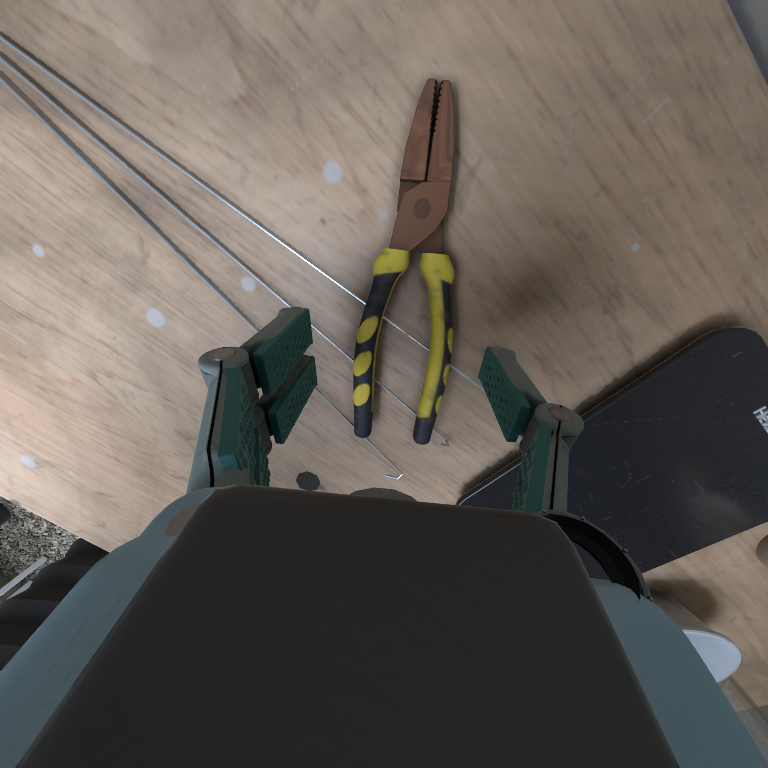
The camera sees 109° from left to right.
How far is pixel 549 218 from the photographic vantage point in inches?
6.00

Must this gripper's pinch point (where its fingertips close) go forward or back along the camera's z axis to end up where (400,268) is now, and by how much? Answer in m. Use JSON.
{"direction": "forward", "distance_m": 0.023}

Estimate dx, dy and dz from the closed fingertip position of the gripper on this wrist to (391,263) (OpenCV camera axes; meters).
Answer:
(-0.002, -0.060, 0.021)

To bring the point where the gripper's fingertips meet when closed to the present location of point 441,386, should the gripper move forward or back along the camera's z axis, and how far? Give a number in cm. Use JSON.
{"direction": "forward", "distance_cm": 4.8}

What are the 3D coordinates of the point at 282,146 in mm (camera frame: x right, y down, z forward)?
(-55, -129, 148)

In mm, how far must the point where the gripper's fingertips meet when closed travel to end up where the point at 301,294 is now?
92

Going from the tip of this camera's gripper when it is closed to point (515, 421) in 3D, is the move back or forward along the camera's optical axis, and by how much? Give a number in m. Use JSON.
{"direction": "back", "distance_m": 0.032}

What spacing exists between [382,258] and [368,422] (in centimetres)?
10.7

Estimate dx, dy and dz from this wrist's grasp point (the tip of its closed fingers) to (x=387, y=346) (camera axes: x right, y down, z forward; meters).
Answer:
(-0.003, -0.018, 0.057)

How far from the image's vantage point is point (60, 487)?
0.275 metres

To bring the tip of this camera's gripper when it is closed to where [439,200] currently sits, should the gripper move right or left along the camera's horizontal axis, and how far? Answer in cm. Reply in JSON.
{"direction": "right", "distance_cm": 2.3}

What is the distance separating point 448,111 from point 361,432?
184 mm

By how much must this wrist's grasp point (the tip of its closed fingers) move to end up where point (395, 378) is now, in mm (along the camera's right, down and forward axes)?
(3, 4, 67)

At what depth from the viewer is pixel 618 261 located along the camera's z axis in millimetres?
158

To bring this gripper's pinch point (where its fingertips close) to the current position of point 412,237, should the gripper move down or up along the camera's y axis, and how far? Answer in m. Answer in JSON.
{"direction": "up", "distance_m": 0.073}

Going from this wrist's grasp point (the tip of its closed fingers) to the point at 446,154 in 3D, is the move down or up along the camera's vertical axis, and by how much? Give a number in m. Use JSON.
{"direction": "up", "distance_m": 0.106}

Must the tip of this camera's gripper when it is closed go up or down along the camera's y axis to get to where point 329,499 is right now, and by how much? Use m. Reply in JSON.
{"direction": "down", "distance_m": 0.018}

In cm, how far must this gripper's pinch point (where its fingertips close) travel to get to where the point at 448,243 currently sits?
8.6

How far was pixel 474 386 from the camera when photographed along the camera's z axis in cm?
19.7
